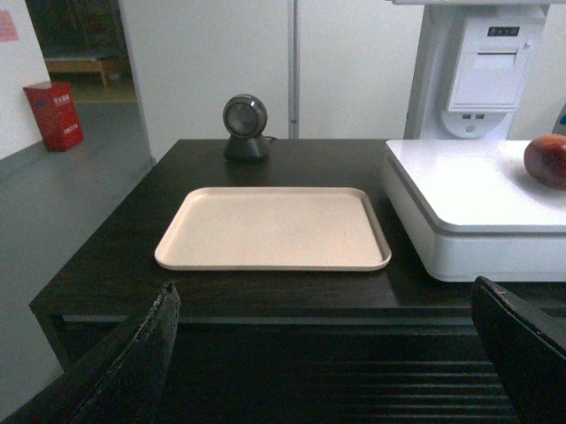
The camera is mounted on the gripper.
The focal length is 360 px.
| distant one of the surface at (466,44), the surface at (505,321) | the surface at (466,44) |
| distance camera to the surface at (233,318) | 15.2 inches |
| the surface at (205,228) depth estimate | 20.6 inches |
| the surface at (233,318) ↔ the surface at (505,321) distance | 13.1 inches |
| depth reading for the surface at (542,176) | 16.8 inches |
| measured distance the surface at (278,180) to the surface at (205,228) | 7.8 inches |
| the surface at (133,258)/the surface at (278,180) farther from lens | the surface at (278,180) |
